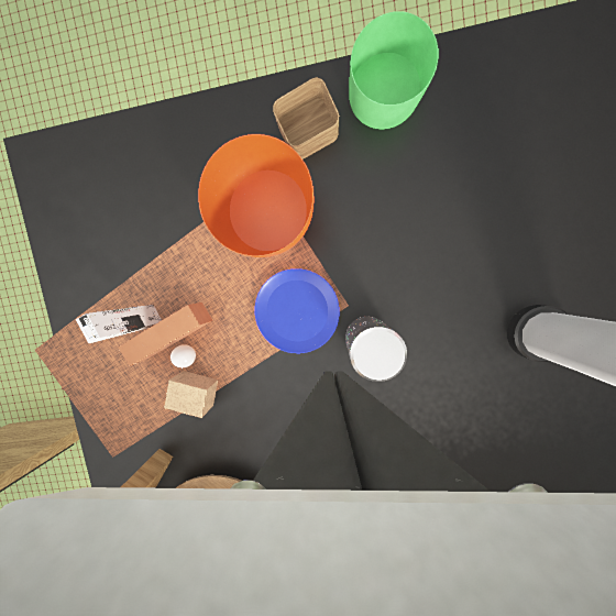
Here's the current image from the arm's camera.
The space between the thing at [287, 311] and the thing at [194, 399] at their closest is 12 centimeters.
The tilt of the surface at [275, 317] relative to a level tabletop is 0°.
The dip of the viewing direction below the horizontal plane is 82°.
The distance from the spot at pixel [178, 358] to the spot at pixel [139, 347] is 7 centimeters.
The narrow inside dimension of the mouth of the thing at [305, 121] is 7 centimeters.
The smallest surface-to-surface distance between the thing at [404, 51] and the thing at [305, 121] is 3 centimeters.
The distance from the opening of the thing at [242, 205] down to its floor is 7 centimeters.
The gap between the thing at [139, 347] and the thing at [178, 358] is 1 centimeter.
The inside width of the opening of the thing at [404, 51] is 11 centimeters.
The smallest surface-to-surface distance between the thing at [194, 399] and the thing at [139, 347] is 5 centimeters.
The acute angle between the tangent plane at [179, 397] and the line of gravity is 90°.
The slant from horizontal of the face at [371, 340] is 0°.
